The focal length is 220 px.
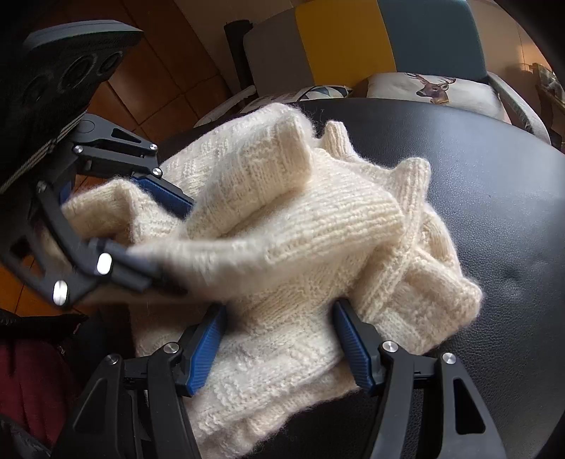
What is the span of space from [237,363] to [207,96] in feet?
6.306

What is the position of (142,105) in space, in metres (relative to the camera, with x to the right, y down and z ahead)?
(-0.937, -0.976, 1.059)

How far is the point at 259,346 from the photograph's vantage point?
3.61 inches

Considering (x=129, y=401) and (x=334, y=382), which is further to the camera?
(x=334, y=382)

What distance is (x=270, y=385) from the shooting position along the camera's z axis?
80 millimetres

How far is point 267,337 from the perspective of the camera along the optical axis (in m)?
0.094

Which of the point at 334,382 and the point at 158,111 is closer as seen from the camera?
the point at 334,382

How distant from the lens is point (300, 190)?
0.313 ft

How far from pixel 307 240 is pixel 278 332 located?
0.044 meters

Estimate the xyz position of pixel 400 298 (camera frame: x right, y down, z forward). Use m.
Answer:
(0.063, 0.027, 0.097)

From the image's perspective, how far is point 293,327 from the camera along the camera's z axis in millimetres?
95

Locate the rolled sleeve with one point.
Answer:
(268, 166)

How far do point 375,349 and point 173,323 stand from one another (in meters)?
0.102

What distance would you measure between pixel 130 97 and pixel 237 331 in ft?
5.498

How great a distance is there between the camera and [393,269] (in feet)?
0.300

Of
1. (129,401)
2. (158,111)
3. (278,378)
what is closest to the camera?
(129,401)

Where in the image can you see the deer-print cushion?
(434, 93)

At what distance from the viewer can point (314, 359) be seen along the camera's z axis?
3.34 inches

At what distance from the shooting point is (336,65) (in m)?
0.777
